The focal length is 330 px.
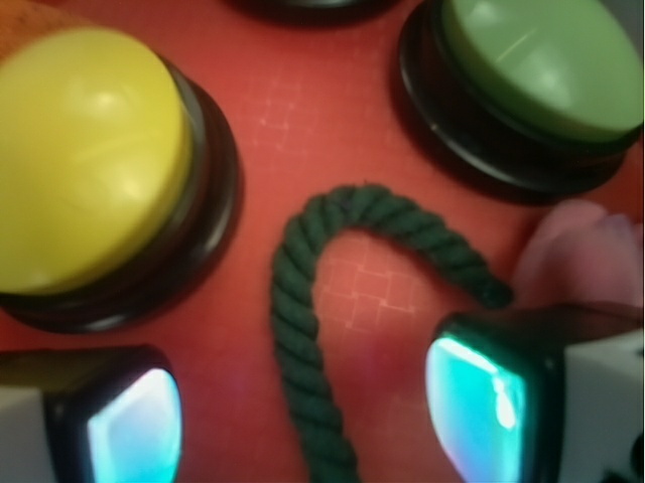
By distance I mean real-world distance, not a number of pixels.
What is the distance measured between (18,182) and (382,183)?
0.323ft

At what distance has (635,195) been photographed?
0.112 m

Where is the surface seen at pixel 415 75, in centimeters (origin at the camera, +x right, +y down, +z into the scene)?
(3.6, -5.6, 10.6)

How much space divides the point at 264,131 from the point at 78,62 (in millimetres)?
57

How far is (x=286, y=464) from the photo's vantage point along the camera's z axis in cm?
8.9

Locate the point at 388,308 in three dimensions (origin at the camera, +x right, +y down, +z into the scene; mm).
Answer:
(25, 19, 99)

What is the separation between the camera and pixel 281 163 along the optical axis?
0.364 ft

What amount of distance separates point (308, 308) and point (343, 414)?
31mm

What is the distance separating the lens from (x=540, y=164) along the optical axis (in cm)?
9.7

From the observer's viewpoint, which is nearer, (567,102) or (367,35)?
(567,102)

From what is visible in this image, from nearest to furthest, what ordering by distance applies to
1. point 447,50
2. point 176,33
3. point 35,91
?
point 35,91 → point 447,50 → point 176,33

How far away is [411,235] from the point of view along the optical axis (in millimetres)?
100

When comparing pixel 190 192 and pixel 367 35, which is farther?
pixel 367 35

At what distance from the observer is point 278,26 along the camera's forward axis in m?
0.125

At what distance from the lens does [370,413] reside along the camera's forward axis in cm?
9.3

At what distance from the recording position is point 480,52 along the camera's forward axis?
0.087 meters

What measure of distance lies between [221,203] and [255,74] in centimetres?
5.8

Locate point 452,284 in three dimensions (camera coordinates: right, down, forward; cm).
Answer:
(4.5, 1.2, 10.1)

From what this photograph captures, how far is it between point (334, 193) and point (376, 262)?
0.025 meters

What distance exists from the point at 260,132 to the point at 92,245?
0.067 m

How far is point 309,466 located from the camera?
8.8cm

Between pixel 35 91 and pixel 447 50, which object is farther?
pixel 447 50

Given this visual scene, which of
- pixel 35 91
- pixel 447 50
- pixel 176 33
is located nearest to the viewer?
pixel 35 91
